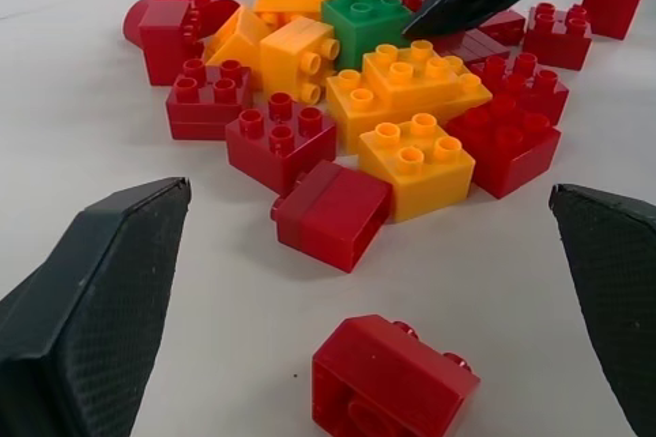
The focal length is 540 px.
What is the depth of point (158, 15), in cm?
24.4
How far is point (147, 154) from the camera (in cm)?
21.7
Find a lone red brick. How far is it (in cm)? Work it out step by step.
Pixel: (389, 395)
Edges: (315, 352), (446, 433)
Apparent size = √((446 − 315)² + (433 − 352)²) = 154 px
Physical size ≈ 3.2 cm
Distance from the camera = focal length × physical size / apparent size = 540 × 3.2 / 154 = 11.2 cm
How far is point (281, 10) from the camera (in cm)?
26.1
